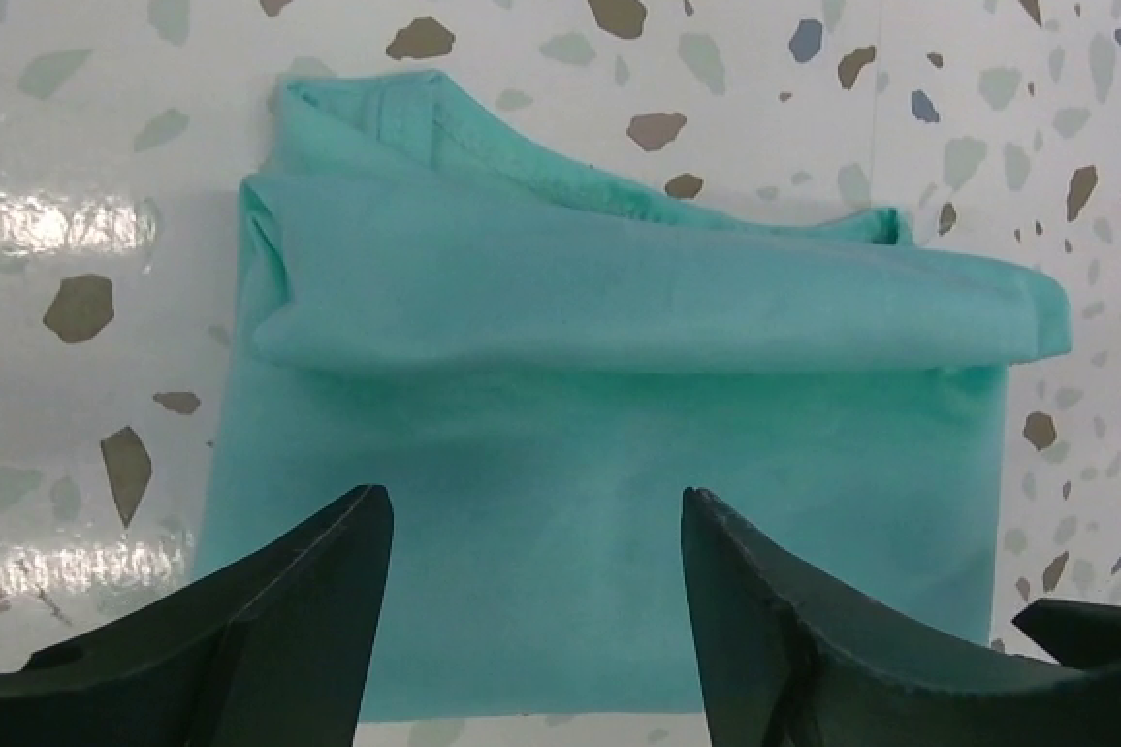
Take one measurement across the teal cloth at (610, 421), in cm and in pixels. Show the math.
Actual size ≈ 15.8 cm
Endpoints: (530, 710), (673, 200)
Size in the image = √((673 - 530)² + (710 - 200)²) = 530 px
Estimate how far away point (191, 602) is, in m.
0.088
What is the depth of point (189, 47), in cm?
19.3
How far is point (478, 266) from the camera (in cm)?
17.2
